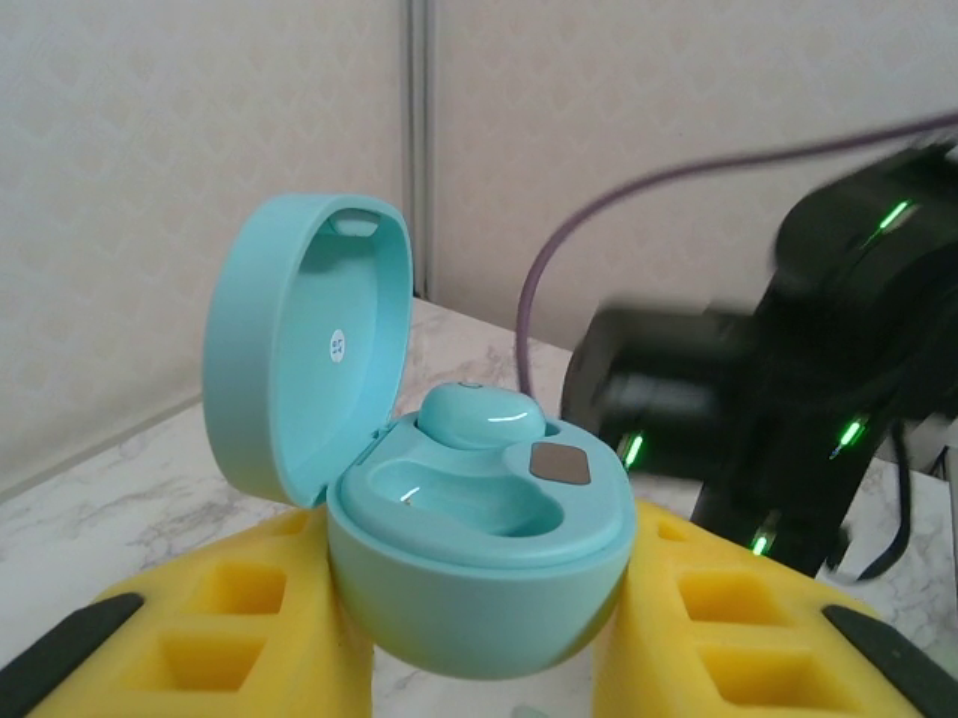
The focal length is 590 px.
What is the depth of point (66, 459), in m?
0.563
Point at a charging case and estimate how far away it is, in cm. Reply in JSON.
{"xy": [454, 557], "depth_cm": 5.8}
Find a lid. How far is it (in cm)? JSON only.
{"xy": [310, 307], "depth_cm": 8.5}
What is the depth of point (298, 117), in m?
0.673
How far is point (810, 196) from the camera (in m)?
0.229
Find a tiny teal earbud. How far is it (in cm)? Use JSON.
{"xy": [464, 415], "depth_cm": 9.2}
